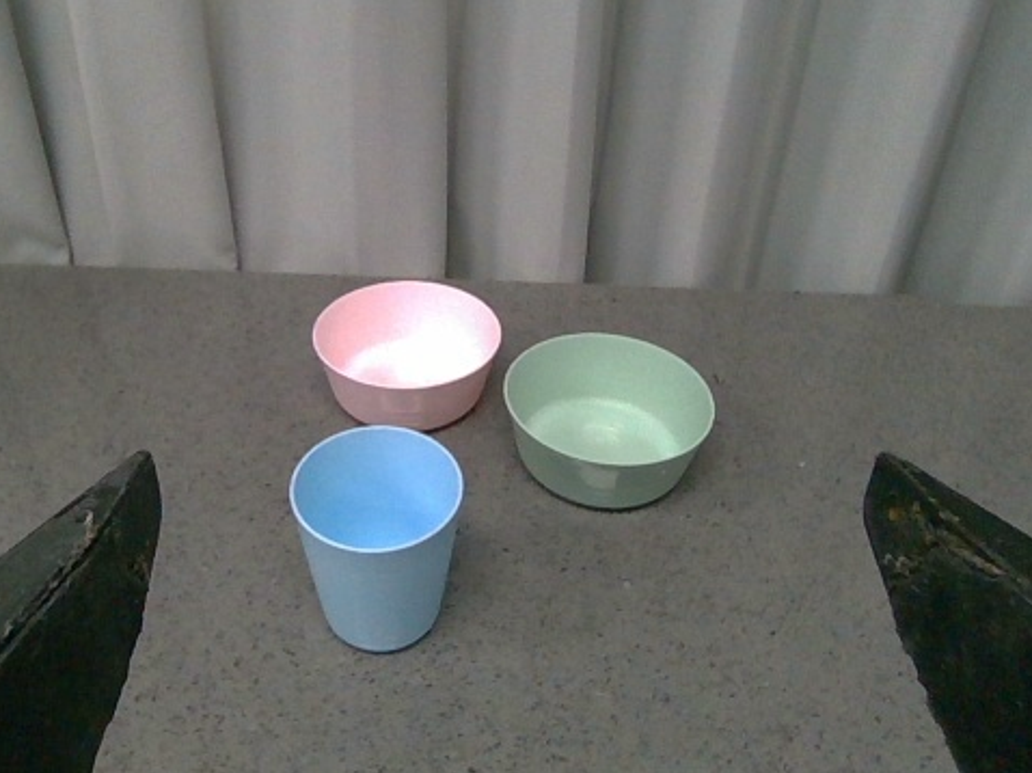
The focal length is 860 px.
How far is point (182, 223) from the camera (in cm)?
69.1
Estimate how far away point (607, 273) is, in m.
0.73
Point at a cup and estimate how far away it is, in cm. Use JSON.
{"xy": [372, 489], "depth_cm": 42.8}
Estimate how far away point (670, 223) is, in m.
0.70
